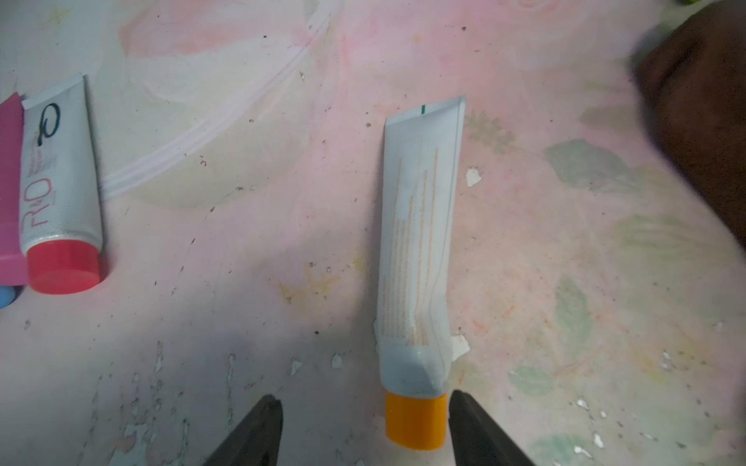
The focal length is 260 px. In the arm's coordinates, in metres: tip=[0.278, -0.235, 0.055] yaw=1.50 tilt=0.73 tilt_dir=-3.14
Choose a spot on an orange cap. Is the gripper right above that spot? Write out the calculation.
Orange cap: pixel (416, 420)
Where the gripper would land: (372, 369)
Error right in the image ≈ 0.019 m
Error up in the image ≈ -0.015 m
Image right, in the arm's axes = (cos(yaw), sin(yaw)) = (cos(1.50), sin(1.50)) = (0.071, 0.997)
Image up, in the arm's axes = (-sin(yaw), cos(yaw)) = (-0.997, 0.071)
Move = error right × image right + error up × image up = 0.019 × (0.071, 0.997) + (-0.015) × (-0.997, 0.071) = (0.016, 0.018) m
New position = tip + move = (0.278, -0.235) + (0.016, 0.018) = (0.294, -0.217) m
Length of the move = √(0.016² + 0.018²) = 0.024 m
Lined up (within 0.02 m)? 0.024 ≥ 0.02, so no
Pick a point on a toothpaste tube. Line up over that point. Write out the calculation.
Toothpaste tube: pixel (420, 242)
Where the gripper would land: (372, 369)
Error right in the image ≈ 0.024 m
Error up in the image ≈ 0.057 m
Image right, in the arm's axes = (cos(yaw), sin(yaw)) = (cos(1.50), sin(1.50)) = (0.071, 0.997)
Image up, in the arm's axes = (-sin(yaw), cos(yaw)) = (-0.997, 0.071)
Move = error right × image right + error up × image up = 0.024 × (0.071, 0.997) + 0.057 × (-0.997, 0.071) = (-0.055, 0.028) m
New position = tip + move = (0.278, -0.235) + (-0.055, 0.028) = (0.223, -0.207) m
Length of the move = √((-0.055)² + 0.028²) = 0.062 m
Lined up before moving (within 0.02 m)? 0.062 ≥ 0.02, so no
